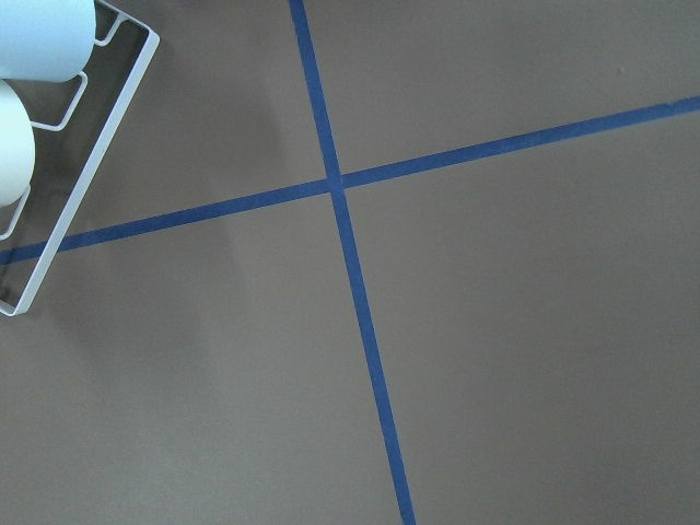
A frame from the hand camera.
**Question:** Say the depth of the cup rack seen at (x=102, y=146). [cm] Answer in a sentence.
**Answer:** The z-distance from the camera to the cup rack seen at (x=102, y=146) is 36.0 centimetres.

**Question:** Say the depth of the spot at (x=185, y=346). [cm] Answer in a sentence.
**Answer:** The z-distance from the camera to the spot at (x=185, y=346) is 37.3 centimetres.

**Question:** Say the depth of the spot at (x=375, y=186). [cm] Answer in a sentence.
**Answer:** The z-distance from the camera to the spot at (x=375, y=186) is 35.9 centimetres.

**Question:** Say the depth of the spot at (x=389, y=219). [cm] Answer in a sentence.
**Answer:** The z-distance from the camera to the spot at (x=389, y=219) is 36.1 centimetres.

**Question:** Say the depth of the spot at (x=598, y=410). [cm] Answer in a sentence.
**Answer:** The z-distance from the camera to the spot at (x=598, y=410) is 36.7 centimetres.

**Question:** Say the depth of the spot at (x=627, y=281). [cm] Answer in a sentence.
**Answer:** The z-distance from the camera to the spot at (x=627, y=281) is 35.9 centimetres.

